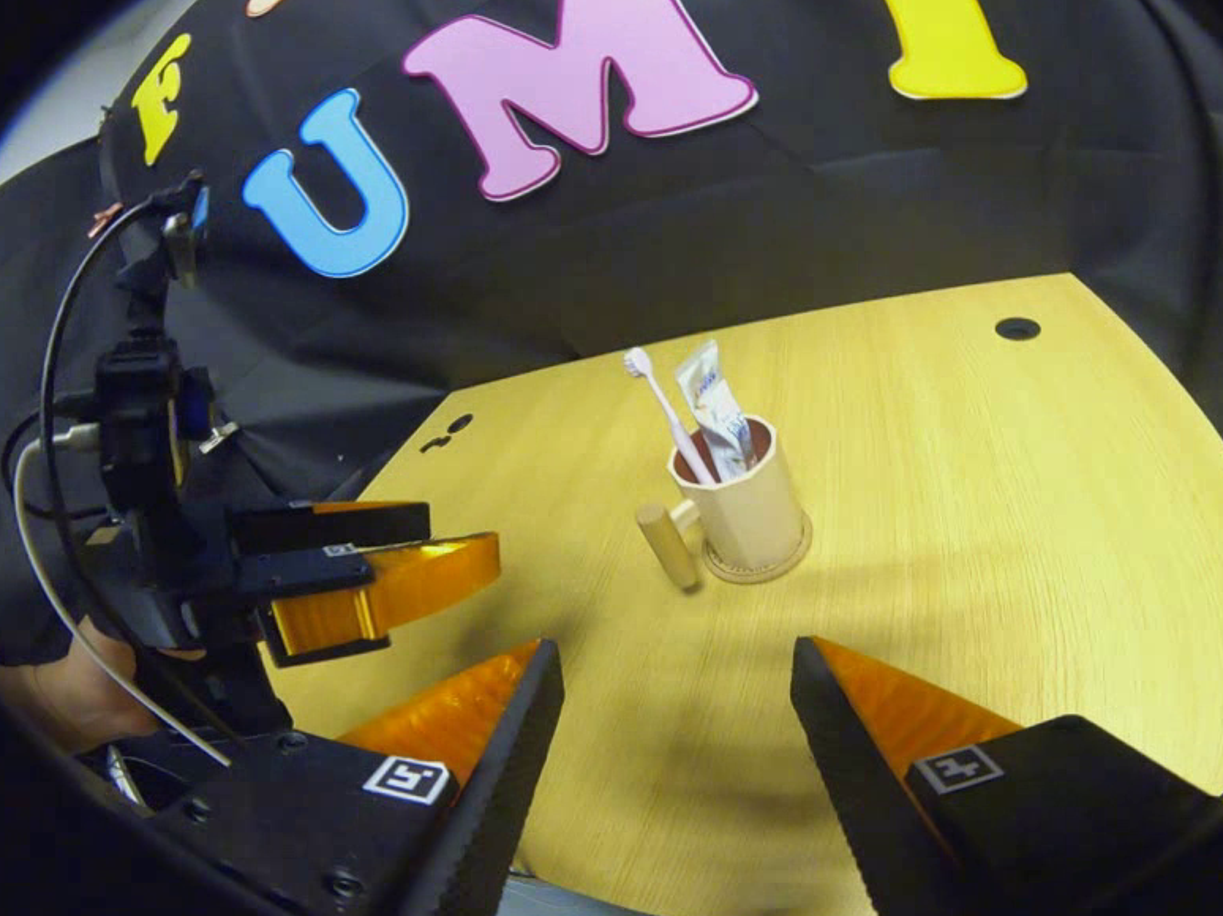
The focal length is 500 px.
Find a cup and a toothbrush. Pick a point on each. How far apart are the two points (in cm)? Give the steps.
Cup: at (749, 512), depth: about 31.7 cm
Toothbrush: at (700, 468), depth: about 33.0 cm
Gap across the image: about 4.4 cm
Depth gap = 33.0 - 31.7 = 1.3 cm
Straight-line distance = sqrt(gap across the image^2 + depth gap^2) = sqrt(4.4^2 + 1.3^2) = 4.6 cm
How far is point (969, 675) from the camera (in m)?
0.216
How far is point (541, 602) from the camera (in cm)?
40.8
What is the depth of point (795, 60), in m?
0.379
